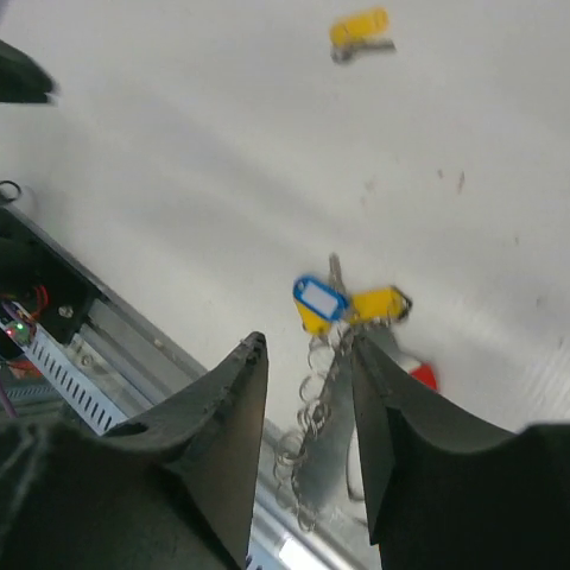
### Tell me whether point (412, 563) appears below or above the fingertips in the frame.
below

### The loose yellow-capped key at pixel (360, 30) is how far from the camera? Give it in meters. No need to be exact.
roughly 0.37 m

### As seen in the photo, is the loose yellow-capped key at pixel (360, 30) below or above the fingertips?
above

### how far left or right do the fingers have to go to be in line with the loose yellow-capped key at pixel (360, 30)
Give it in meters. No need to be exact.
right 0.04 m

